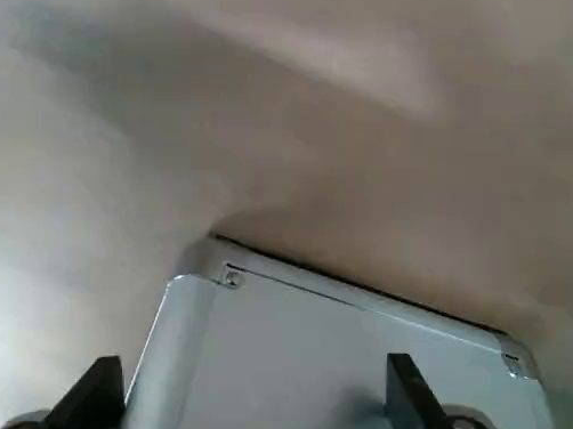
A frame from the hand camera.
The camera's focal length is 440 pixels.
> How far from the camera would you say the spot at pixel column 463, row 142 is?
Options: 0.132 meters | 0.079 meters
0.132 meters
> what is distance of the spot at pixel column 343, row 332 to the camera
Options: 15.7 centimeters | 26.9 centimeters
15.7 centimeters
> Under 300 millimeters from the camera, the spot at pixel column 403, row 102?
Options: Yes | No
Yes
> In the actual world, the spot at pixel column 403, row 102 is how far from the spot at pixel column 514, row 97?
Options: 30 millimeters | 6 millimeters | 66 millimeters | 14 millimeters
30 millimeters
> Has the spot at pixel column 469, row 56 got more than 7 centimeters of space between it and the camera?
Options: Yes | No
Yes
